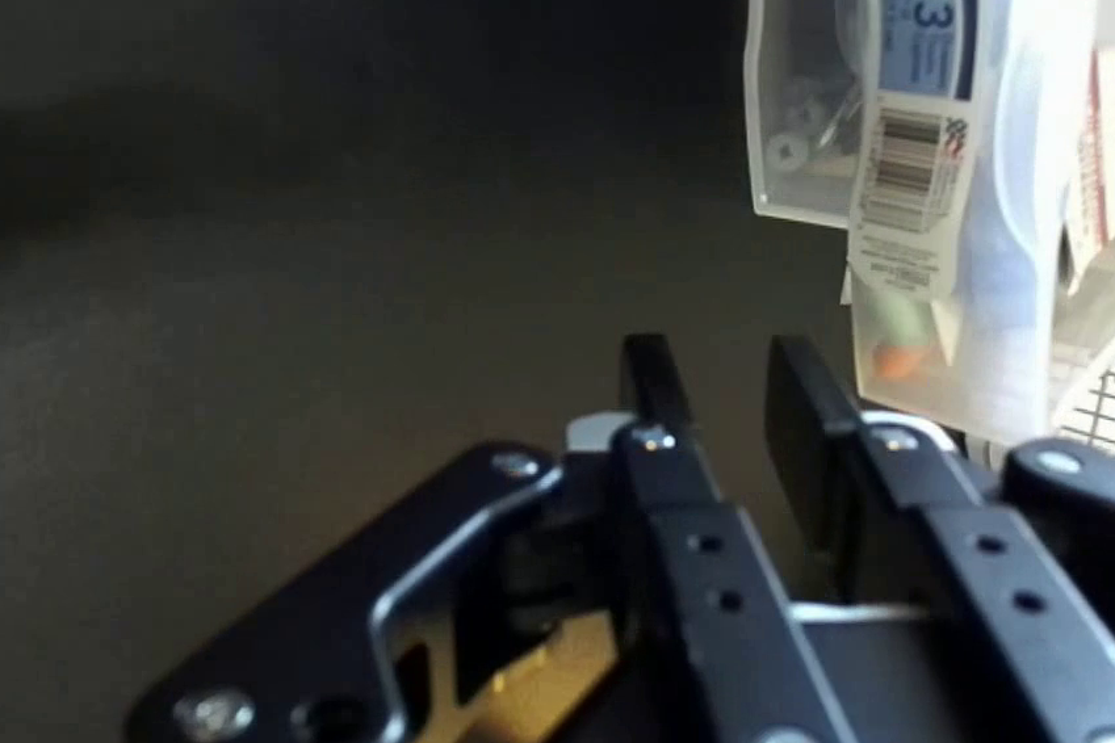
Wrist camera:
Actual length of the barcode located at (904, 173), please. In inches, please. about 0.9 in
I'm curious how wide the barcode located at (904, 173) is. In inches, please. about 0.6 in
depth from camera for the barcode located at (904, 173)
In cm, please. about 19.9 cm
